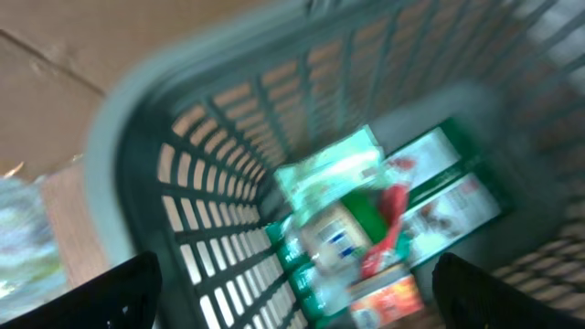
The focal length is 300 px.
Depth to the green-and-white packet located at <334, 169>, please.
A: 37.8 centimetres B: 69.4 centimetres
A

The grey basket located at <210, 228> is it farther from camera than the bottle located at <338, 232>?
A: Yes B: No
B

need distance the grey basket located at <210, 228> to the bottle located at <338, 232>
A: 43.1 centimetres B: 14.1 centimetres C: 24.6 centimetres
B

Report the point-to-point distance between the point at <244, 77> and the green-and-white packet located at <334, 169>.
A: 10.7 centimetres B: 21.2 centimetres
B

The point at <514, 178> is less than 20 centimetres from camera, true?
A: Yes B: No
B

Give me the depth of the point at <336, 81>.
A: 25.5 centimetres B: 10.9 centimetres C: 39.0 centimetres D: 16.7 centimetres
A

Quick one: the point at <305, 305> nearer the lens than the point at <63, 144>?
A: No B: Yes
B

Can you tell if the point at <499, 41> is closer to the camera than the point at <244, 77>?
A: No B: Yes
A

